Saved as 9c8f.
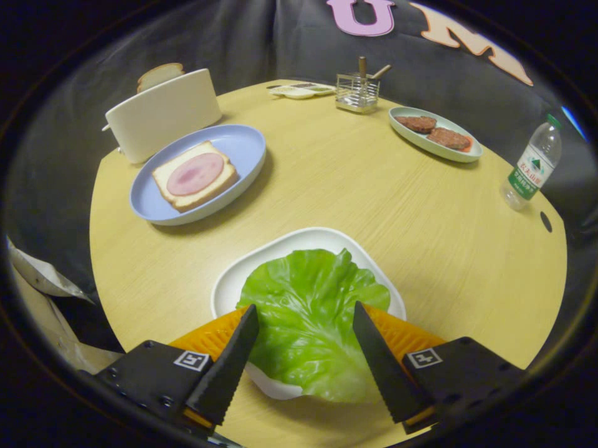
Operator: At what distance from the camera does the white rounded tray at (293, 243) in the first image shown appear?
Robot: roughly 18.5 centimetres
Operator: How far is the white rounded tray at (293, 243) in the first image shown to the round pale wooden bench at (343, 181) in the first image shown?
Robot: roughly 11.3 centimetres
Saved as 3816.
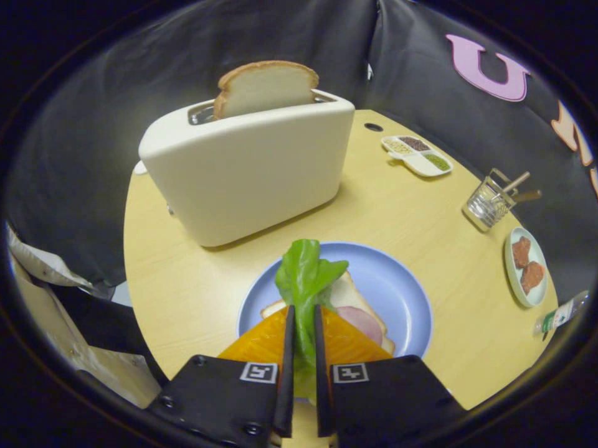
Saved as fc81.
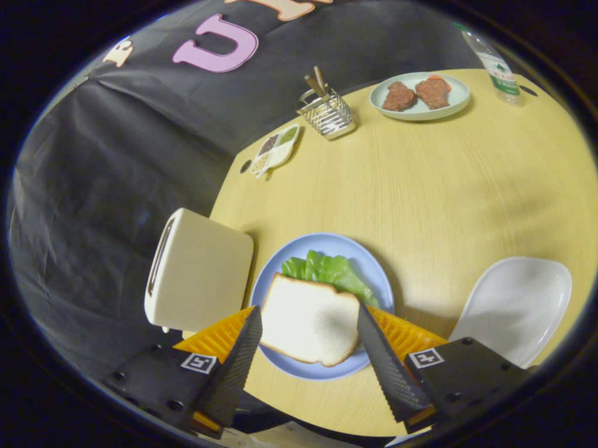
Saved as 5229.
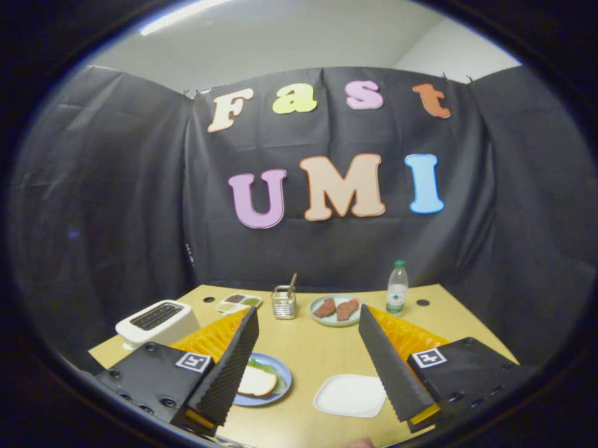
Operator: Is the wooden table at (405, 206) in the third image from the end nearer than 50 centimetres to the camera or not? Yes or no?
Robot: yes
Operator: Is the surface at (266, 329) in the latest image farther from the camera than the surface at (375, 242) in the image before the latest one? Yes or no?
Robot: yes
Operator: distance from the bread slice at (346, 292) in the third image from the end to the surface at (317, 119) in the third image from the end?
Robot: roughly 19.1 centimetres
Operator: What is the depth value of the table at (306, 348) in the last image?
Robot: roughly 45.0 centimetres
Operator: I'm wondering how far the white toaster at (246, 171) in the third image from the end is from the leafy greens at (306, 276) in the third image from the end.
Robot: roughly 11.2 centimetres
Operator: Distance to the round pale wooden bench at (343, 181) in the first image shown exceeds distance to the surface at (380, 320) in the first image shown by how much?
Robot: roughly 13.1 centimetres
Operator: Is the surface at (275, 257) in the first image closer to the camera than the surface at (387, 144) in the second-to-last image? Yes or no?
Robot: yes
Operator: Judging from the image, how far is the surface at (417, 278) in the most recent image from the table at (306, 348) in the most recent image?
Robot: roughly 62.3 centimetres
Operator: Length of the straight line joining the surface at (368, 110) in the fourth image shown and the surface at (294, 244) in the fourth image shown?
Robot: roughly 80.1 centimetres
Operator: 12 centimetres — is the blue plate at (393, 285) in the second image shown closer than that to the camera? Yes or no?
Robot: no
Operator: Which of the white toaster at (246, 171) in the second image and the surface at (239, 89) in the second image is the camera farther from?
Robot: the white toaster at (246, 171) in the second image
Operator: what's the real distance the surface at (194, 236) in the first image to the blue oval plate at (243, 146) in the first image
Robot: roughly 16.7 centimetres
